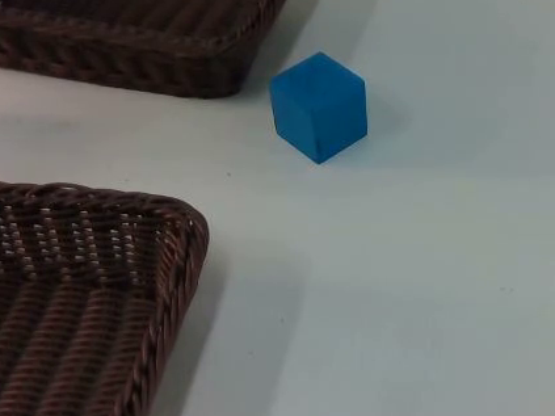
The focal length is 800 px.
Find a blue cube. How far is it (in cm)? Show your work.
Pixel: (319, 104)
Opposite edges: (297, 64), (343, 149)
Apparent span = √((343 − 297)² + (149 − 64)²) = 97 px
Actual span ≈ 6.7 cm
Distance from the camera = focal length × actual span ÷ apparent span = 800 × 6.7 ÷ 97 = 55.3 cm
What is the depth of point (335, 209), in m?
0.543
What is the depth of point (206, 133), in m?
0.597
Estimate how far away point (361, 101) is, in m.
0.565
